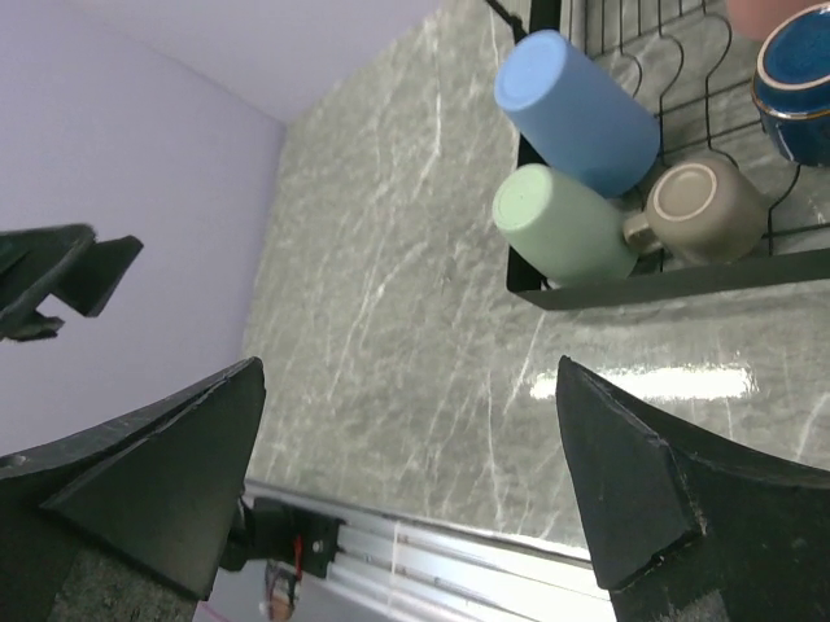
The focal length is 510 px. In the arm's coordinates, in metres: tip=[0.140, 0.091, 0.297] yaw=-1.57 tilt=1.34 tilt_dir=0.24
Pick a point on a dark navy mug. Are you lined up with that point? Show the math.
Dark navy mug: at (791, 83)
Going straight down, the gripper lands at: (735, 445)
Offset right in the picture ~ 0.093 m
Offset up in the picture ~ 0.176 m
Picture right, in the arm's axes = (cos(yaw), sin(yaw)) = (cos(-1.57), sin(-1.57)) = (0.001, -1.000)
Picture up, in the arm's axes = (-sin(yaw), cos(yaw)) = (1.000, 0.001)
Move = offset right * picture right + offset up * picture up = 0.093 * (0.001, -1.000) + 0.176 * (1.000, 0.001) = (0.176, -0.093) m
Target = tip + move = (0.140, 0.091) + (0.176, -0.093) = (0.316, -0.002) m
Distance to move = sqrt(0.176**2 + (-0.093)**2) = 0.199 m
Lined up (within 0.02 m)? 0.199 >= 0.02, so no
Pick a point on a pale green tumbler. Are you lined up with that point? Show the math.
Pale green tumbler: at (554, 220)
Going straight down, the gripper lands at: (735, 445)
Offset right in the picture ~ -0.047 m
Offset up in the picture ~ 0.141 m
Picture right, in the arm's axes = (cos(yaw), sin(yaw)) = (cos(-1.57), sin(-1.57)) = (0.001, -1.000)
Picture up, in the arm's axes = (-sin(yaw), cos(yaw)) = (1.000, 0.001)
Move = offset right * picture right + offset up * picture up = -0.047 * (0.001, -1.000) + 0.141 * (1.000, 0.001) = (0.141, 0.047) m
Target = tip + move = (0.140, 0.091) + (0.141, 0.047) = (0.281, 0.138) m
Distance to move = sqrt(0.141**2 + 0.047**2) = 0.149 m
Lined up (within 0.02 m)? 0.149 >= 0.02, so no
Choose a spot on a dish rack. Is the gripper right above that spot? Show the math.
Dish rack: at (672, 52)
Going straight down, the gripper lands at: (735, 445)
Offset right in the picture ~ 0.017 m, ignoring height (the point only appears left of the landing spot because of the viewpoint)
Offset up in the picture ~ 0.334 m
Picture right, in the arm's axes = (cos(yaw), sin(yaw)) = (cos(-1.57), sin(-1.57)) = (0.001, -1.000)
Picture up, in the arm's axes = (-sin(yaw), cos(yaw)) = (1.000, 0.001)
Move = offset right * picture right + offset up * picture up = 0.017 * (0.001, -1.000) + 0.334 * (1.000, 0.001) = (0.334, -0.017) m
Target = tip + move = (0.140, 0.091) + (0.334, -0.017) = (0.474, 0.074) m
Distance to move = sqrt(0.334**2 + (-0.017)**2) = 0.334 m
Lined up (within 0.02 m)? 0.334 >= 0.02, so no
